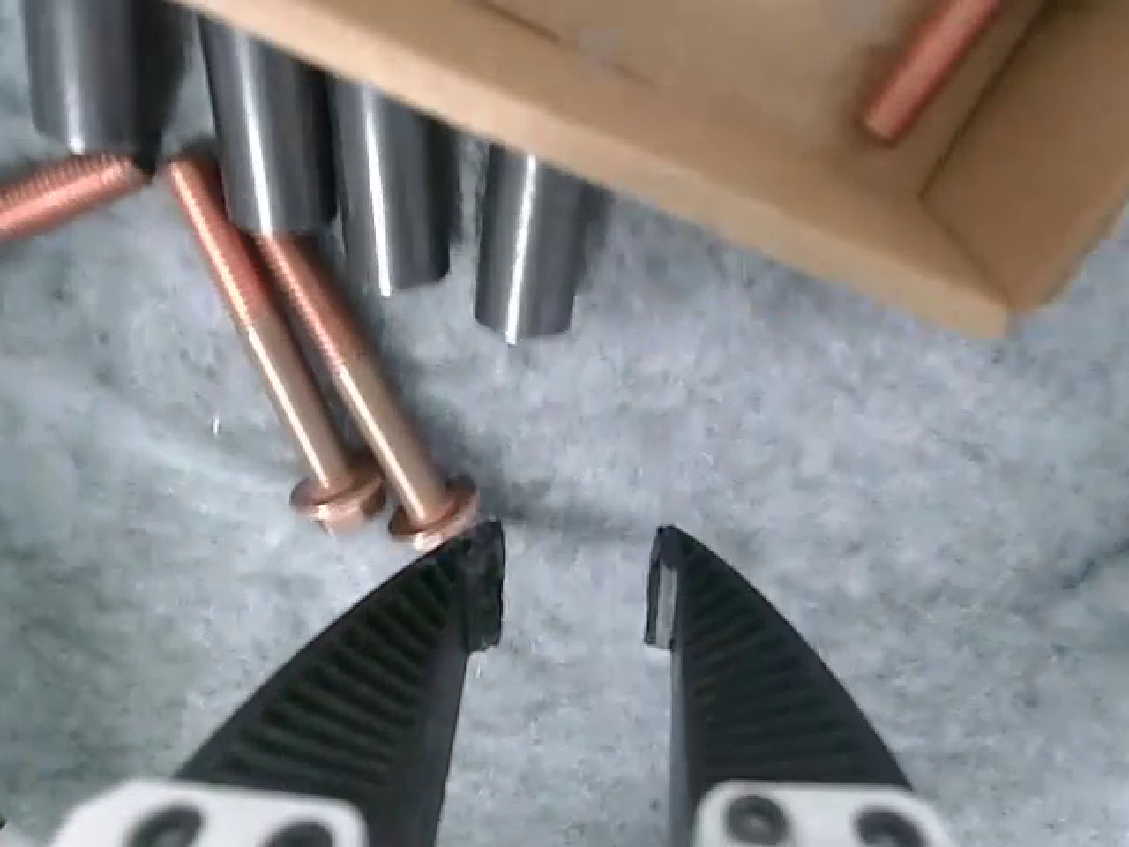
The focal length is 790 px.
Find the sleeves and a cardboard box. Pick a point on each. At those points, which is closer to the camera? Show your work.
Sleeves: pixel (388, 175), depth ≈ 12.8 cm
Cardboard box: pixel (704, 194), depth ≈ 10.2 cm
Depths: 10.2 < 12.8
Closer: cardboard box
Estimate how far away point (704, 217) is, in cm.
10.3
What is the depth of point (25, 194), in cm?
13.9
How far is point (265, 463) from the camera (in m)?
0.173
